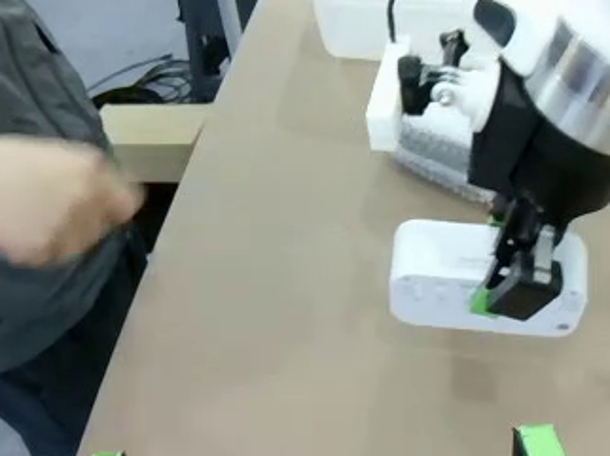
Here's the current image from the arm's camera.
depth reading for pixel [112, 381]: 54.1 cm
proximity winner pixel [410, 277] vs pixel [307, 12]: pixel [410, 277]
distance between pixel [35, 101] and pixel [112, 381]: 26.1 cm
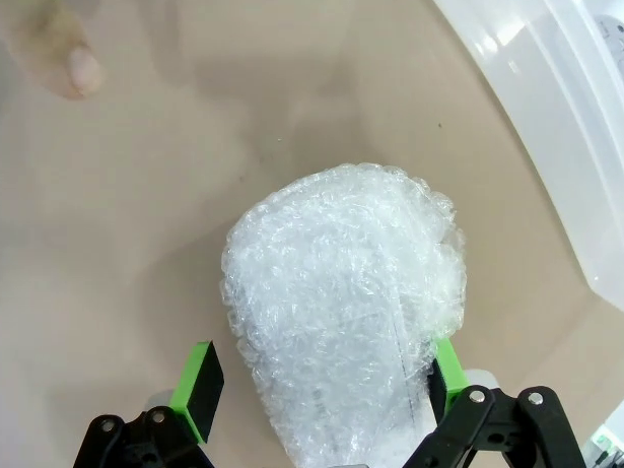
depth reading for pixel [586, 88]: 10.8 cm
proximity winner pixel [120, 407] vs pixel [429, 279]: pixel [429, 279]
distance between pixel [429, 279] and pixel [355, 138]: 9.2 cm
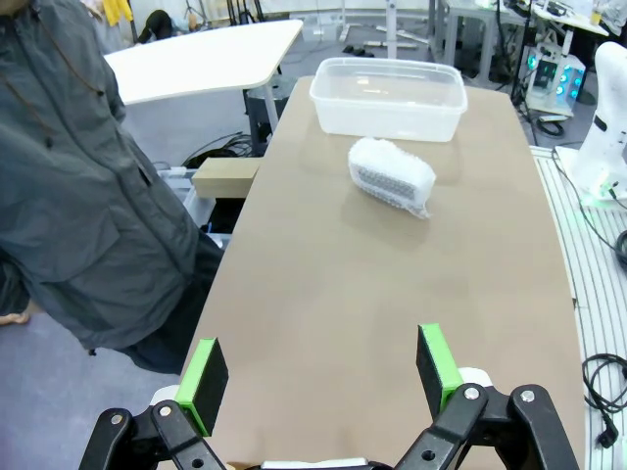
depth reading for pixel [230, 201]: 181.6 cm
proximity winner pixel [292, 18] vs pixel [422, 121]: pixel [422, 121]
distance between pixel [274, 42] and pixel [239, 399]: 116.5 cm
